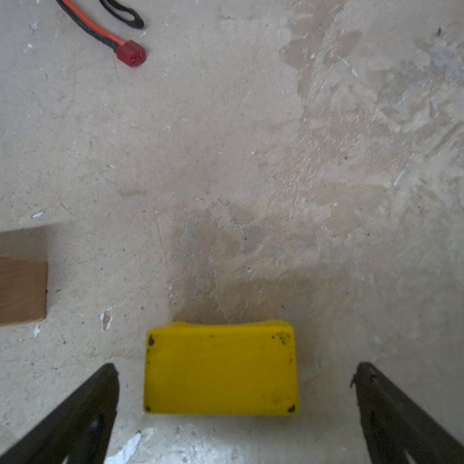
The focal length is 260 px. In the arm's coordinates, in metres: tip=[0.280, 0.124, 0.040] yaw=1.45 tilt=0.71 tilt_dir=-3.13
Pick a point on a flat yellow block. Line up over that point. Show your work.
Flat yellow block: at (222, 367)
Going straight down, the gripper lands at: (234, 376)
Offset right in the image ≈ -0.005 m
Offset up in the image ≈ 0.002 m
Image right, in the arm's axes = (cos(yaw), sin(yaw)) = (cos(1.45), sin(1.45)) = (0.121, 0.993)
Image up, in the arm's axes = (-sin(yaw), cos(yaw)) = (-0.993, 0.121)
Move = offset right · image right + offset up · image up = -0.005 · (0.121, 0.993) + 0.002 · (-0.993, 0.121) = (-0.003, -0.005) m
Goal = tip + move = (0.280, 0.124) + (-0.003, -0.005) = (0.277, 0.119) m
Length of the move = √((-0.003)² + (-0.005)²) = 0.006 m
Lined up before the move (within 0.02 m)? 0.006 < 0.02, so yes
